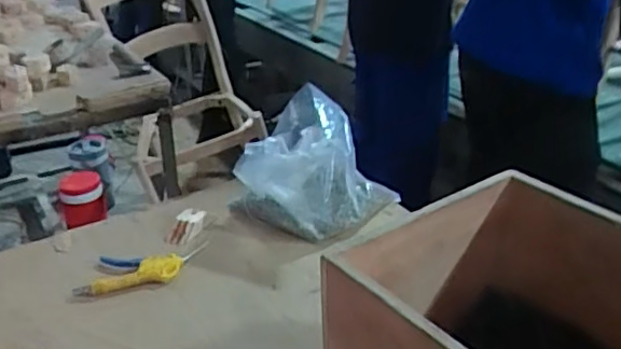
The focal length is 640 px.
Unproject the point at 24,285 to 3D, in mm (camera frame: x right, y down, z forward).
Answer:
(-428, 167, 961)

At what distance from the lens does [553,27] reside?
110.2 centimetres

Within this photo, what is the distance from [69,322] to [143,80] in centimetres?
97.2

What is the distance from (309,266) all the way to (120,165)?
211.9cm

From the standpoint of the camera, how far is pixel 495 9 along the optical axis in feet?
3.627

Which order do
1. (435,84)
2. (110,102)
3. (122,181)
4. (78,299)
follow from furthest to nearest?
(122,181), (110,102), (435,84), (78,299)

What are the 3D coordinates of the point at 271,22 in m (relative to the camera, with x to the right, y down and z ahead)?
(-0.158, -0.614, 2.589)

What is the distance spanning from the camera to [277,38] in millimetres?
2580

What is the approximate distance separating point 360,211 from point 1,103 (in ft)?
3.533

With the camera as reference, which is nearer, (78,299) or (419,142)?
(78,299)

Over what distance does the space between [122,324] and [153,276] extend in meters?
0.090

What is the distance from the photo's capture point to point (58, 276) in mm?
964

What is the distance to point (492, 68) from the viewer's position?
1207 mm

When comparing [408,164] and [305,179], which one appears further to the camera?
[408,164]

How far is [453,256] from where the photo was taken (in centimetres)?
66.7

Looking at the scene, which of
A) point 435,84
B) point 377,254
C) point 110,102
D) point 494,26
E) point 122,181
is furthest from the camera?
point 122,181

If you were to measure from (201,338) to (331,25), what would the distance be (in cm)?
174.2

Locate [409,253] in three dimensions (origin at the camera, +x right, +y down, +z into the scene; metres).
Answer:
(0.095, 0.076, 0.620)

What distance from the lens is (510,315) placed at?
715 millimetres

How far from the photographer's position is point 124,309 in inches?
35.12

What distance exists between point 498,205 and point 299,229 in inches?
15.27

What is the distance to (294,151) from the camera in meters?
0.987

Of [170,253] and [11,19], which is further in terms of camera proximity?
[11,19]
